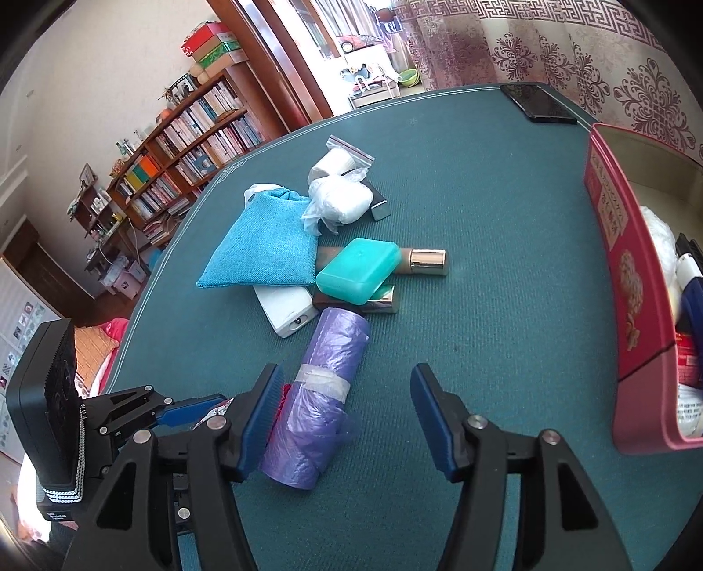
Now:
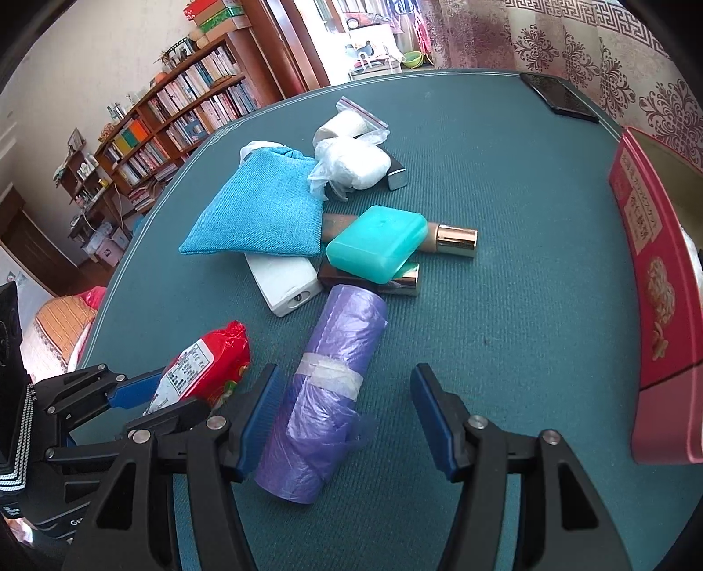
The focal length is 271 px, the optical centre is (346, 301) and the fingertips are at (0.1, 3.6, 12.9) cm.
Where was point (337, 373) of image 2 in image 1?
[326, 379]
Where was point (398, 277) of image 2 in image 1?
[379, 298]
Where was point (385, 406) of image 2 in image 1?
[370, 408]
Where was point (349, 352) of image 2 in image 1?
[336, 362]
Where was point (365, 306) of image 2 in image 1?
[348, 324]
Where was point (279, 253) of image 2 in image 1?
[280, 284]
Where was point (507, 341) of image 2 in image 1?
[476, 346]
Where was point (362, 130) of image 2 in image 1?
[350, 166]
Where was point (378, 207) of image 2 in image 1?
[359, 239]
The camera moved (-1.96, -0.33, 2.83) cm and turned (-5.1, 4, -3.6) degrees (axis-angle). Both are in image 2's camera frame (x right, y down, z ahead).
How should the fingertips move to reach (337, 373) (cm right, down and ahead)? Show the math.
Match in image 1: (326, 379)
Lens distortion: small
Corrected for the turn = (326, 379) rotated by (5.1, -4, 3.6) degrees = (303, 352)
Parallax in x = 303 - 337 = -34 px
Pixels from centre = 303 - 346 = -43 px
Depth = (focal length × move right - pixels from centre × move ahead) / parallax = (271 × (-1.96) - (-43) × 2.83) / (-34) = (-531.16 - (-121.69)) / (-34) = -409.47 / (-34) = 12.0 cm
Right of the camera = (x - centre x) × depth / focal length = (337 - 346) × 12.0 / 271 = -0.4 cm
Down from the camera = (y - centre y) × depth / focal length = (373 - 301) × 12.0 / 271 = 3.2 cm
Offset = (right, down, depth) - fingertips = (-0.4, 3.2, 12.0) - (0.1, 3.6, 12.9) = (-0.5, -0.4, -0.9) cm
If I closed now, would that point be between the fingertips? yes
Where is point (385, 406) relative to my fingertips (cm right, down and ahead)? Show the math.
Match in image 1: (370, 408)
Lens distortion: small
Corrected for the turn = (370, 408) rotated by (5.1, -4, 3.6) degrees = (345, 381)
Parallax in x = 345 - 385 = -40 px
Pixels from centre = 345 - 346 = -1 px
Depth = (focal length × move right - pixels from centre × move ahead) / parallax = (271 × (-1.96) - (-1) × 2.83) / (-40) = (-531.16 - (-2.83)) / (-40) = -528.33 / (-40) = 13.2 cm
Right of the camera ≈ 2.0 cm
Down from the camera ≈ 5.5 cm
Offset = (right, down, depth) - fingertips = (2.0, 5.5, 13.2) - (0.1, 3.6, 12.9) = (1.9, 1.9, 0.3) cm
If I closed now, would that point be between the fingertips? no
